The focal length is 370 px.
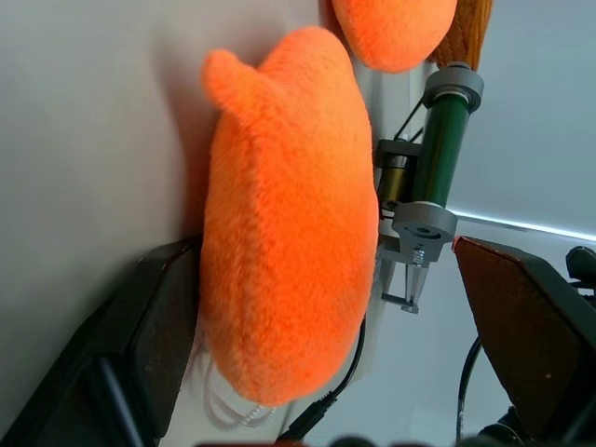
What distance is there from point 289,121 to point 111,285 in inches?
1.99

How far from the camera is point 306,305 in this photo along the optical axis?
8.5 centimetres

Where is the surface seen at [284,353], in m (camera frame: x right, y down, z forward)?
(-0.003, 0.029, 0.082)

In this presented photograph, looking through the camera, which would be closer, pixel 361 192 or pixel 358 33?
pixel 361 192

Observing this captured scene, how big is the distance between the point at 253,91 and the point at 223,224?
0.028m

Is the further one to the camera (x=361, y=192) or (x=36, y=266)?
(x=361, y=192)

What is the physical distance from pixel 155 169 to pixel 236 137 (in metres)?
0.019

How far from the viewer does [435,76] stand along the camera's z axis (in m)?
0.246

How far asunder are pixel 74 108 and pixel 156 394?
0.054 metres

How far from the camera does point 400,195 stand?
290 millimetres

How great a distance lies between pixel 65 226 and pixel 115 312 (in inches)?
0.72

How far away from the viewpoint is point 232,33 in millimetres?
95

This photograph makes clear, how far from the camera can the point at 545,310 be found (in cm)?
6.6

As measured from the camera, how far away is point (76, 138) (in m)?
0.066

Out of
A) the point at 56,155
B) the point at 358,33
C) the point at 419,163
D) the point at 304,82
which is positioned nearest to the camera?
the point at 56,155

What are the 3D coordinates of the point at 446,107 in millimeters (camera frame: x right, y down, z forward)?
(98, -78, 239)

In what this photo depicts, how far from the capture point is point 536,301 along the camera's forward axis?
0.069 metres

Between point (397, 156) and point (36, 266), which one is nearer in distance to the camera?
point (36, 266)

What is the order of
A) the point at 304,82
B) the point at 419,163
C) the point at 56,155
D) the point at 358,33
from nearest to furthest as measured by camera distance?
the point at 56,155
the point at 304,82
the point at 358,33
the point at 419,163

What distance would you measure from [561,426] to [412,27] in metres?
0.155

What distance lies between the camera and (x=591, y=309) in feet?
0.211

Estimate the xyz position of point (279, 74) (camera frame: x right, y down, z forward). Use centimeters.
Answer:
(-0.4, -3.5, 8.4)

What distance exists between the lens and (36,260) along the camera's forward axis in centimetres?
6.3
